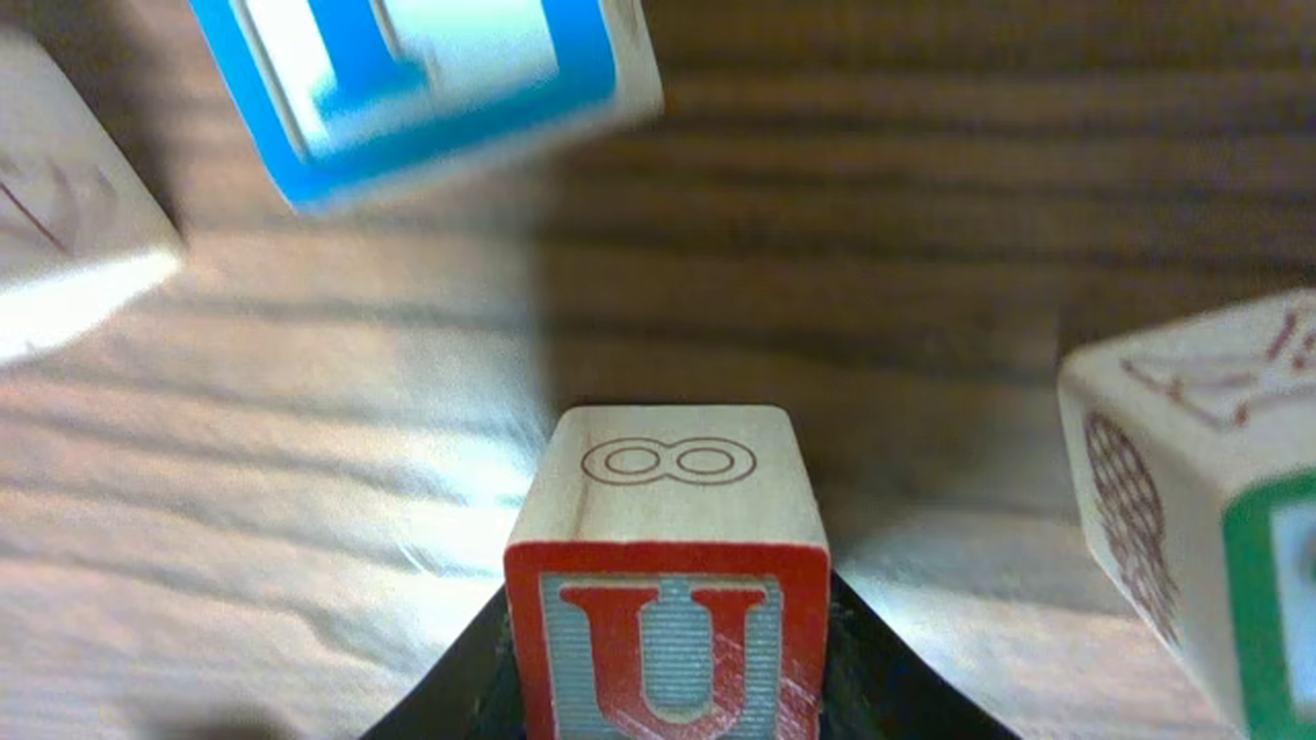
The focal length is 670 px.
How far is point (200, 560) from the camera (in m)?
0.108
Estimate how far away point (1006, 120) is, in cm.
7.2
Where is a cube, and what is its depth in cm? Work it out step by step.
Location: (669, 562)
Edge pixels: (506, 573), (829, 573)
Apparent span = 829 − 506 = 323 px
Real span ≈ 3.2 cm
Distance = focal length × real span / apparent span = 670 × 3.2 / 323 = 6.6 cm
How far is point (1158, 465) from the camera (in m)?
0.061
